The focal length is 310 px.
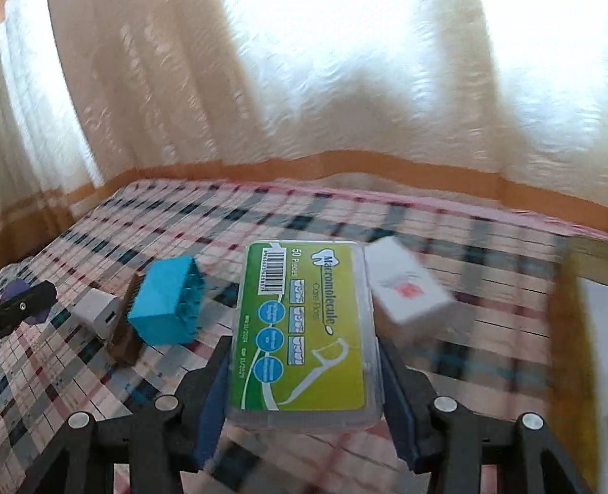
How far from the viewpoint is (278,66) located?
29.6cm

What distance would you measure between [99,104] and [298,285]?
582 millimetres

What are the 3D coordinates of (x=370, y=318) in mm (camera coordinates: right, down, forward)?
(24, 26, 109)

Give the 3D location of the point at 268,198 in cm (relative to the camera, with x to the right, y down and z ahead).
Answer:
(-4.2, -5.8, 36.7)

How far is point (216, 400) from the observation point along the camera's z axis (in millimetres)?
84

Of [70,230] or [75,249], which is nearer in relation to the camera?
[75,249]

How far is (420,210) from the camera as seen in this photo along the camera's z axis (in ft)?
0.952

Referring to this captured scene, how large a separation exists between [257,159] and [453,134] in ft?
0.791

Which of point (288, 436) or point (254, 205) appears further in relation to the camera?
point (254, 205)

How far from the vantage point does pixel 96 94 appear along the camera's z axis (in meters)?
0.435

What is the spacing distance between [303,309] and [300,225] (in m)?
0.202

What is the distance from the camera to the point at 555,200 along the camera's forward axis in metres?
0.238

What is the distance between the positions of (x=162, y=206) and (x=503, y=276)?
42.7cm

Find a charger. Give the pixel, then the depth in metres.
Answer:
(97,319), 0.208 metres

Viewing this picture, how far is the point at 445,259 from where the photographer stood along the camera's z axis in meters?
0.233

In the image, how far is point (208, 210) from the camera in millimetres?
374

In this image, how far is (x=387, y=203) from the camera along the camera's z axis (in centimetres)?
30.9

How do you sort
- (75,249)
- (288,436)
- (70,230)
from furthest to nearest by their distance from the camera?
(70,230) > (75,249) > (288,436)

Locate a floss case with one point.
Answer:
[307,334]
